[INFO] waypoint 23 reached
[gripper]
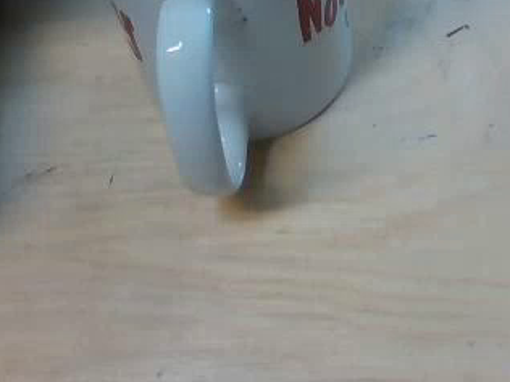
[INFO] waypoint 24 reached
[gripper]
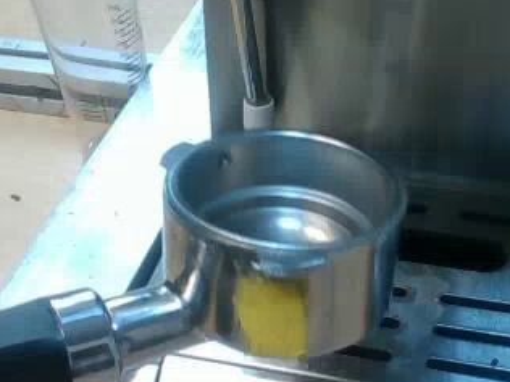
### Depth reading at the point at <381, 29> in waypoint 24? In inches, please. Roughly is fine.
15 inches

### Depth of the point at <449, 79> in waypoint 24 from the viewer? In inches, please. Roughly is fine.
15 inches

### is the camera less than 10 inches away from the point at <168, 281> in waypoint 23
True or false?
false

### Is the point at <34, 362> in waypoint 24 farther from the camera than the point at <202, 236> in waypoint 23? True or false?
false

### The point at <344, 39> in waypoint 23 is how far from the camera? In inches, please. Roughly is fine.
14 inches

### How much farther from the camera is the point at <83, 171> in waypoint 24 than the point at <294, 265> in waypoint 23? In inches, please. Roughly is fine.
5 inches

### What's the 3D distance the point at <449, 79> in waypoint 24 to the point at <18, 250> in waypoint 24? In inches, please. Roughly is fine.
9 inches

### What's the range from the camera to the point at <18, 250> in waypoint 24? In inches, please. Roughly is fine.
19 inches

